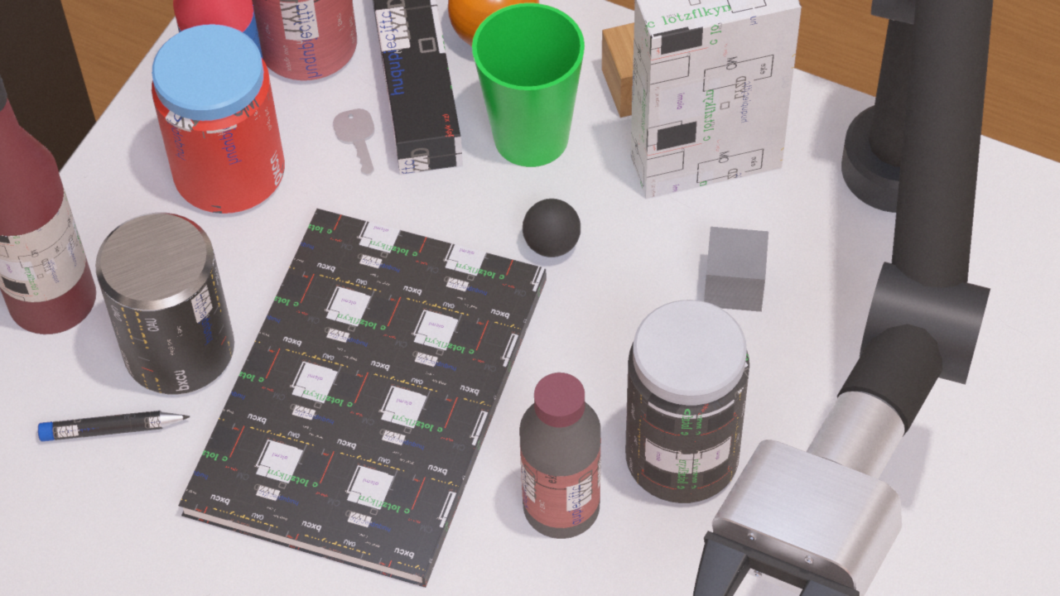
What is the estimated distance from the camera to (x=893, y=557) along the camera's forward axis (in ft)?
4.68

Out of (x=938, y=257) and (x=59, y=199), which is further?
(x=59, y=199)

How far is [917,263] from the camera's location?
130.5 cm

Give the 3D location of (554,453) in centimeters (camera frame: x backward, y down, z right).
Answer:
(-135.4, 9.2, 1.4)

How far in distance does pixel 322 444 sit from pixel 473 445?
0.316 ft

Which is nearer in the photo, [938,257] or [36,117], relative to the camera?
[938,257]

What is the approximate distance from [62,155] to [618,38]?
2.497 feet

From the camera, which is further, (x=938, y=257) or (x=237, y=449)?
(x=237, y=449)

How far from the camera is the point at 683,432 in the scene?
1.37 metres

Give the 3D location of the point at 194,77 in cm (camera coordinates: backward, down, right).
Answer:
(-149.5, -14.4, -21.9)

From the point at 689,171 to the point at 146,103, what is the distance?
0.39 m

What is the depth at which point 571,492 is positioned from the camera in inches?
54.66

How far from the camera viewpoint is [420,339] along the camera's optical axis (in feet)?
4.93

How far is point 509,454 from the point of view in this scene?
1.47 m

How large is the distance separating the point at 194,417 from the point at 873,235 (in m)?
0.47

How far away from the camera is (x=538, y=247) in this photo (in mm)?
1532

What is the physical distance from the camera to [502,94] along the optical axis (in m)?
1.52
